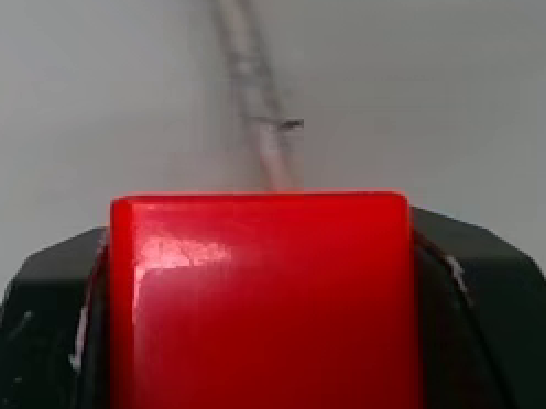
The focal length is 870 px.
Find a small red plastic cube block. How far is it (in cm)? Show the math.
Location: (263, 308)
Endpoints: (112, 356), (418, 352)
Apparent span = sqrt((418 - 112)^2 + (356 - 352)^2) = 306 px
True span: about 2.8 cm
Depth = focal length * true span / apparent span = 870 * 2.8 / 306 = 8.0 cm
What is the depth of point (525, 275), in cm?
7.5
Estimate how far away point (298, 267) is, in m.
0.08
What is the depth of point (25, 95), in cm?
12.0
